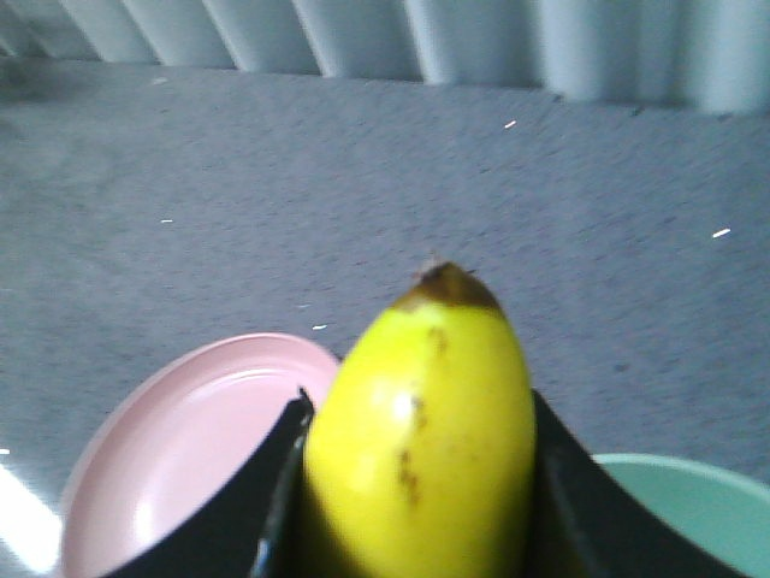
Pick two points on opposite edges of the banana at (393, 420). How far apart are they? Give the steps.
Real size ≈ 3.4 cm
Opposite edges: (314, 420), (533, 420)
Size in the image = 533 - 314 = 219 px
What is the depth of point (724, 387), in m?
0.33
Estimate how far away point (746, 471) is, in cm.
29.9
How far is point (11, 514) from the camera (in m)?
0.43
